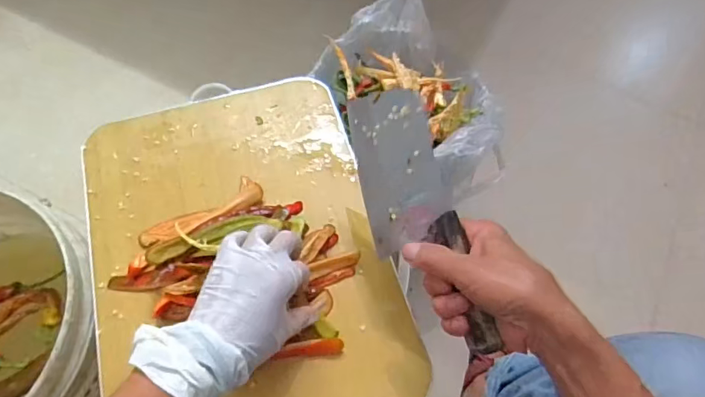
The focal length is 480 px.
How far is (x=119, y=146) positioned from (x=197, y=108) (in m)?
0.097

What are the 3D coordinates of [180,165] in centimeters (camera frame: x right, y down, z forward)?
(-19.4, -3.7, 53.6)

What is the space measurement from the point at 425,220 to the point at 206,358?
196mm

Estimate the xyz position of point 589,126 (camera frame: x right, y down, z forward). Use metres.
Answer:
(0.485, -0.148, 0.975)

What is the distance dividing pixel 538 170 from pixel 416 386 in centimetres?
66.3

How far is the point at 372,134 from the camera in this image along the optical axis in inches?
16.60

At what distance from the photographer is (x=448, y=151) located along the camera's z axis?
0.620 meters

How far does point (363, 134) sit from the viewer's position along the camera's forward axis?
431mm

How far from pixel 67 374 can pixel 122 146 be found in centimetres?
24.4

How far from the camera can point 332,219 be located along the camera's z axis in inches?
20.12

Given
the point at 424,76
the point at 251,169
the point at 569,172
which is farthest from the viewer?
the point at 569,172

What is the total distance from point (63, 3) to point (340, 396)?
113.1 centimetres

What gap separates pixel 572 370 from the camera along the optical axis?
0.312 metres

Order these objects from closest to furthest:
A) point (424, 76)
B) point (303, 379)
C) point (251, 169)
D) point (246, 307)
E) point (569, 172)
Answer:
point (246, 307) < point (303, 379) < point (251, 169) < point (424, 76) < point (569, 172)

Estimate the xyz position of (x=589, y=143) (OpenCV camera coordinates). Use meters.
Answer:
(0.476, -0.111, 0.956)

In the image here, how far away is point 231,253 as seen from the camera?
15.47 inches

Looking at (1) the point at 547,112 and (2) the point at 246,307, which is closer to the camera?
(2) the point at 246,307

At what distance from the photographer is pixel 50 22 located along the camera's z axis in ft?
3.558

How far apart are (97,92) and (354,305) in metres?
0.853

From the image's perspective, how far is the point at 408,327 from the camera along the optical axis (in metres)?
0.464

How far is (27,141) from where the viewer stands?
935mm

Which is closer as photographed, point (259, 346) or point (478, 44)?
point (259, 346)

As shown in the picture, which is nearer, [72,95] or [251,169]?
[251,169]
